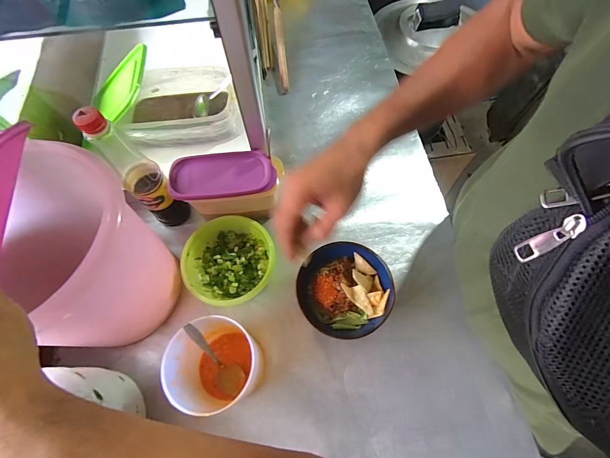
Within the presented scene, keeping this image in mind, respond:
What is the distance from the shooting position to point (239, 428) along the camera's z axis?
47.7 cm

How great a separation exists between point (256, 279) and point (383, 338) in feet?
0.80

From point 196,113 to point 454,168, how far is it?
1077mm

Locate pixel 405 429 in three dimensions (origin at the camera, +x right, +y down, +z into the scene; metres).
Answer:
(0.153, 0.306, 0.468)

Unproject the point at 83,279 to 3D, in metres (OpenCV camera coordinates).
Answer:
(-0.231, 0.053, 0.320)

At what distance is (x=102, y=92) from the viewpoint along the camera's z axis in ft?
2.04

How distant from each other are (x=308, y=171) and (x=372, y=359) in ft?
1.15

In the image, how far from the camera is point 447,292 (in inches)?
21.78

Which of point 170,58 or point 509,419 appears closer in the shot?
point 509,419

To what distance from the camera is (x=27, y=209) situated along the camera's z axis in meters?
0.45

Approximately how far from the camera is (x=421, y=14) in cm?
97.2

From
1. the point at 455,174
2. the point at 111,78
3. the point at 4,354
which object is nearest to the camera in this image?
the point at 4,354

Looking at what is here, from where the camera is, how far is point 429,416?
0.47 meters

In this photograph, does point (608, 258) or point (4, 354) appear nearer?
point (608, 258)

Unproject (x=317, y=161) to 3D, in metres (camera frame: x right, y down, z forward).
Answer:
(0.013, -0.073, 0.332)

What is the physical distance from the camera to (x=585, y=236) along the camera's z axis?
0.550 ft

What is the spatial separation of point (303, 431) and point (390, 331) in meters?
0.21

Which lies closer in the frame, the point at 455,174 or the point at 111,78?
the point at 111,78

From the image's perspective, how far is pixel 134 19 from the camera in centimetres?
34.0

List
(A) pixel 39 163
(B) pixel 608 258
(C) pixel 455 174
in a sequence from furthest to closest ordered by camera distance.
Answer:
(C) pixel 455 174 → (A) pixel 39 163 → (B) pixel 608 258

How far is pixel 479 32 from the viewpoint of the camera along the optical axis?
33.7 cm

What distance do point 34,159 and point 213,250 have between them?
286 millimetres

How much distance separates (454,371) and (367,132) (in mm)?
411
